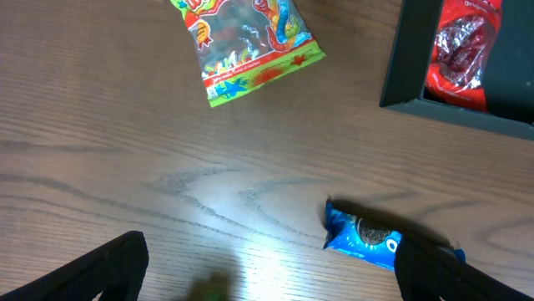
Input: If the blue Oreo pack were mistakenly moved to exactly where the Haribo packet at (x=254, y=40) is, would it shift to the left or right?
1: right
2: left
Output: 2
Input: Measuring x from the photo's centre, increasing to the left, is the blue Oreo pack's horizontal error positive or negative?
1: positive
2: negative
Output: 2
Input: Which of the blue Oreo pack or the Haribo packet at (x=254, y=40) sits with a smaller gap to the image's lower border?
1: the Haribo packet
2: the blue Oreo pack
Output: 2
